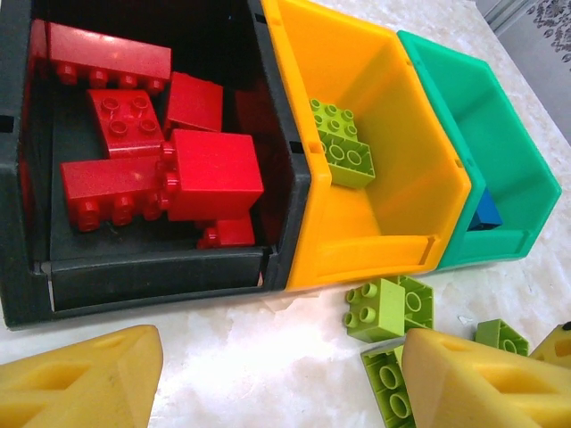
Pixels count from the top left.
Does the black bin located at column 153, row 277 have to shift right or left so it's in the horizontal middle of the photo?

right

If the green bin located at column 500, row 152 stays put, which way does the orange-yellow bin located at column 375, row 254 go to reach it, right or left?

right

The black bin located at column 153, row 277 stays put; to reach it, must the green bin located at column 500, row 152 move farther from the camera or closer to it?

closer

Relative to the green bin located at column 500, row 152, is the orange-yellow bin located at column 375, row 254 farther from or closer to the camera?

closer

